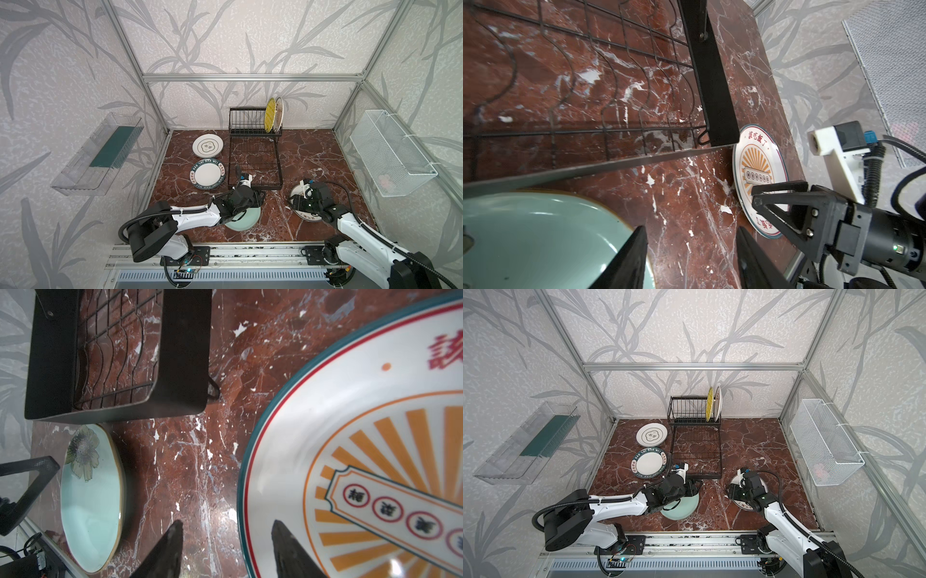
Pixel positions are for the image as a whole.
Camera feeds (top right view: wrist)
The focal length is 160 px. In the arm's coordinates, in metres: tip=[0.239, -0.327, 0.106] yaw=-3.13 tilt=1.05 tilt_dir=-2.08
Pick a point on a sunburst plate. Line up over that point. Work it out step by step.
Sunburst plate: at (756, 160)
Spot straight below the gripper: (631, 226)
Gap right in the image ≈ 0.246 m
Gap up in the image ≈ 0.109 m
Image right, in the arm's axes = (cos(yaw), sin(yaw)) = (cos(-3.13), sin(-3.13)) = (-1.000, -0.012)
Image up, in the arm's axes = (-sin(yaw), cos(yaw)) = (0.012, -1.000)
Move = gap right × image right + gap up × image up = 0.246 × (-1.000, -0.012) + 0.109 × (0.012, -1.000) = (-0.245, -0.112) m
Target = tip + move = (0.239, -0.327) + (-0.245, -0.112) = (-0.006, -0.439) m
Distance to move = √((-0.245)² + (-0.112)²) = 0.269 m
Lined up before the move (within 0.02 m)? 0.269 ≥ 0.02, so no
